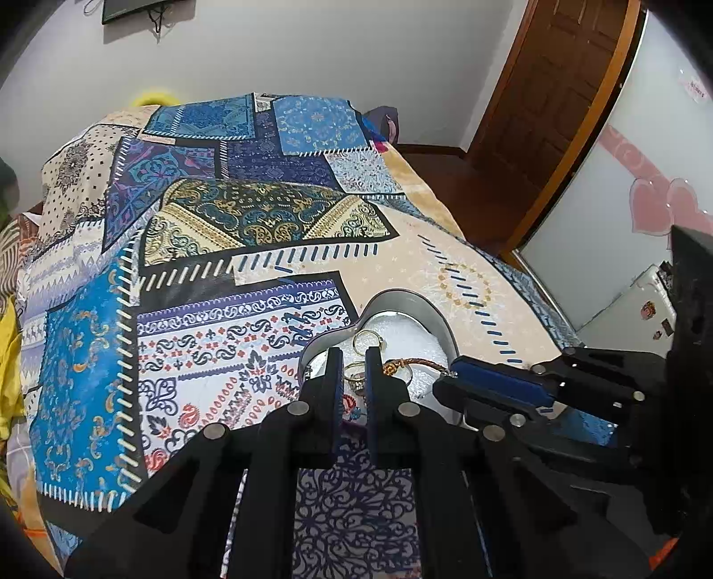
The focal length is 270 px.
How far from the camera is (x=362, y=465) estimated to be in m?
0.138

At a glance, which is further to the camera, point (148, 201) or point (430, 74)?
point (430, 74)

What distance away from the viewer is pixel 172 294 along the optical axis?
17.3 centimetres

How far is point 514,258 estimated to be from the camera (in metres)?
1.142

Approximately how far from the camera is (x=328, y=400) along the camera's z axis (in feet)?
0.278

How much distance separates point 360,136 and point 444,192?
1.141m

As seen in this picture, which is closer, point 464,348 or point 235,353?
point 235,353

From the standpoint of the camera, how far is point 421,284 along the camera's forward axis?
0.229m

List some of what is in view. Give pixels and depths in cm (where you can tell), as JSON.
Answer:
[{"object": "wooden door", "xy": [556, 116], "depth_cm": 108.9}, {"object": "gold ring", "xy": [357, 375]}, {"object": "heart-shaped metal tin", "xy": [416, 299], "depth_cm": 18.3}]

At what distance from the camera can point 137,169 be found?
0.925 ft

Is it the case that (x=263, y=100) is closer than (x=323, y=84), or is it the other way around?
(x=263, y=100)

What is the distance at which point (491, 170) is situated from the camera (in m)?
1.714

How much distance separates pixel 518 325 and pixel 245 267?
0.774ft

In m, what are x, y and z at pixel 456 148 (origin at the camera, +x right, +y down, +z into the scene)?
(0.793, -1.103, 1.887)

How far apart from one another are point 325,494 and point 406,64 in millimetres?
1730

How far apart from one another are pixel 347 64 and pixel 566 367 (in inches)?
58.65

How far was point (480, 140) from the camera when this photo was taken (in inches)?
66.70

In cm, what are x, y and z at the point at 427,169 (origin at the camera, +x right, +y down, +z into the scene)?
(46.5, -78.0, 166.5)
